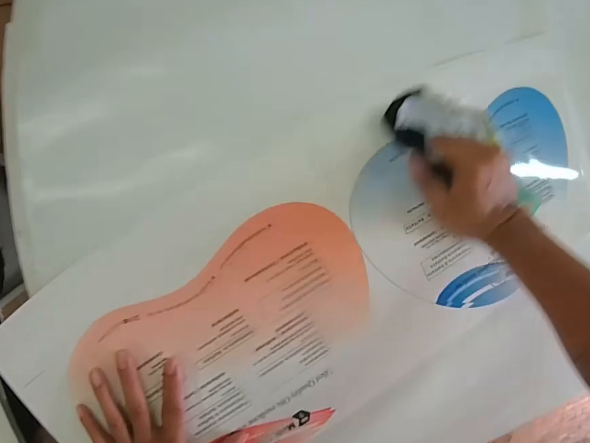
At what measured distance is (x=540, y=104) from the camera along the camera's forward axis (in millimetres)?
418

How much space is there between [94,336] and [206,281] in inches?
4.48

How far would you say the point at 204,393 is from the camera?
0.35m

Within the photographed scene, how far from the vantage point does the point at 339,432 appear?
0.39 meters

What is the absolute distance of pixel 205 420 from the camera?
35.7cm

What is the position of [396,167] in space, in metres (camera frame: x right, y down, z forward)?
(0.093, -0.052, 0.381)

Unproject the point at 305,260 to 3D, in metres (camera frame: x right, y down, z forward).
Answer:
(0.009, 0.034, 0.368)

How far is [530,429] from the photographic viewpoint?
142.8cm

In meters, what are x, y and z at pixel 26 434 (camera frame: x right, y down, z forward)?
(-0.373, 0.248, 0.411)

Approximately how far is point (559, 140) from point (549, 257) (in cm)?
20.6

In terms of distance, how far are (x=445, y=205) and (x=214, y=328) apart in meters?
0.23

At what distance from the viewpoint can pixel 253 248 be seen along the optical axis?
354 millimetres

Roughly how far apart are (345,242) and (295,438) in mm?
204

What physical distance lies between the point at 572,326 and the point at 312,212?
0.792ft

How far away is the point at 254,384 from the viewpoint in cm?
36.5

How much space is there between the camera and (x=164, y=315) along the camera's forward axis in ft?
1.11

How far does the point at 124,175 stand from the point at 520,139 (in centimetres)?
40.1

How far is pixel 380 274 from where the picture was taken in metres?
0.39
